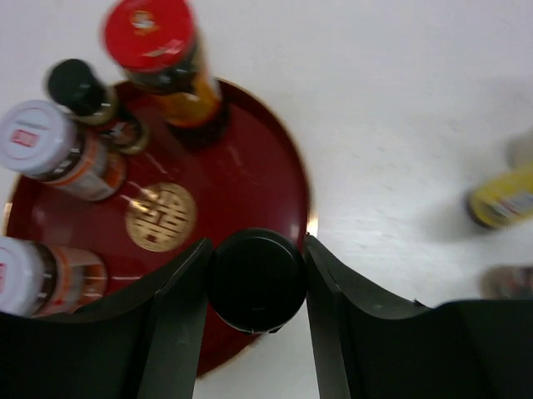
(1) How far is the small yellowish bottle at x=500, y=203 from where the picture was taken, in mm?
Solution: 251mm
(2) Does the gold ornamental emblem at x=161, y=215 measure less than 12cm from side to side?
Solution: yes
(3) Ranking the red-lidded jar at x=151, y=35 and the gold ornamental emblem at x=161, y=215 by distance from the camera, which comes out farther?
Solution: the gold ornamental emblem
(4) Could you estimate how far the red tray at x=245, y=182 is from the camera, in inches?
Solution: 12.9in
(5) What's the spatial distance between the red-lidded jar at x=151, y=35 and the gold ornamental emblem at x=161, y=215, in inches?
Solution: 6.7in
